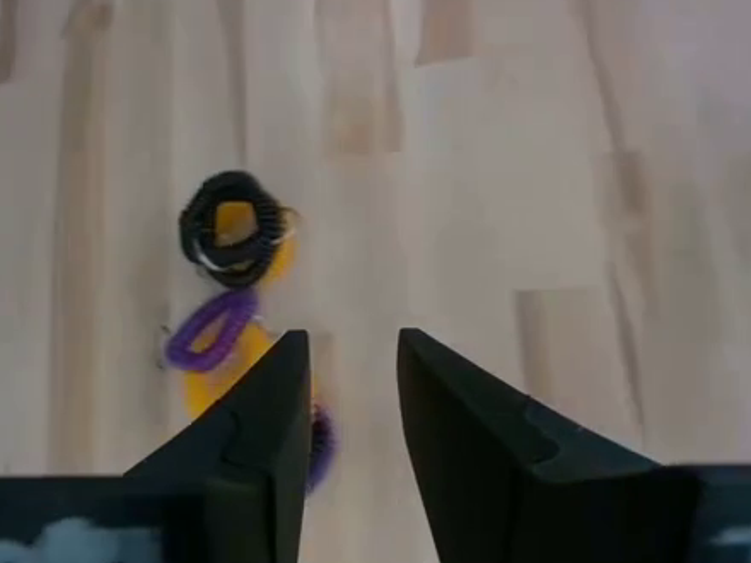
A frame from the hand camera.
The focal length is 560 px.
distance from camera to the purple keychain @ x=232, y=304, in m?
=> about 0.286m
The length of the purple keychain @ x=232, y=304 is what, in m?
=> about 0.054m
